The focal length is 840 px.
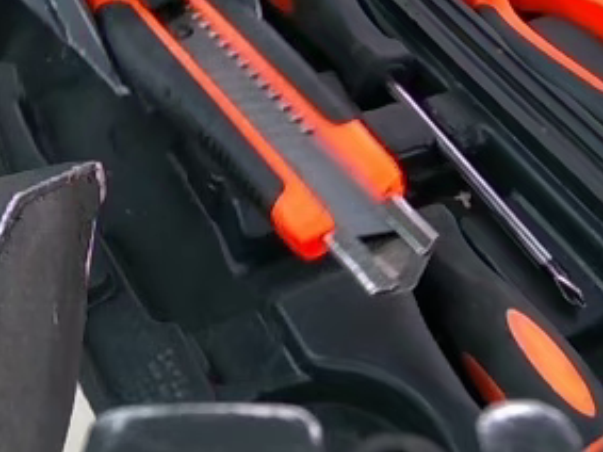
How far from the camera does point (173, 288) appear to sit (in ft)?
0.76

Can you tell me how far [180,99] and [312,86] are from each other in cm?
3.3

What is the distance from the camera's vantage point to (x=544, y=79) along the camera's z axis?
0.845 feet

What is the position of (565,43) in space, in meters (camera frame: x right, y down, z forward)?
(0.090, -0.062, 0.282)

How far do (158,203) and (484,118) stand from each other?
10.0 cm

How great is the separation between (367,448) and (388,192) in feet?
0.43

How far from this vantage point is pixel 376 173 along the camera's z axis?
0.18 metres

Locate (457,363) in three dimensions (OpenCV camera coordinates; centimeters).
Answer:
(3.8, 3.3, 20.8)

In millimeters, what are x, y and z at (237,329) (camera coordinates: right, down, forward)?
(-16, 26, 215)

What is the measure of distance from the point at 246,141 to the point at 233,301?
4.9 centimetres

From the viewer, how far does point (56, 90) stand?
0.28m

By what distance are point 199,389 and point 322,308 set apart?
36 mm

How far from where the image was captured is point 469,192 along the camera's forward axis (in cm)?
24.8

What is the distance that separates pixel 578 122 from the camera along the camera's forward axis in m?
0.25

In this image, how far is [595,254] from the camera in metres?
0.23

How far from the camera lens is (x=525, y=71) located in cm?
25.9

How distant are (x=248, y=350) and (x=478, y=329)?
2.21 inches

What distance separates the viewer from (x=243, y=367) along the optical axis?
0.21 meters
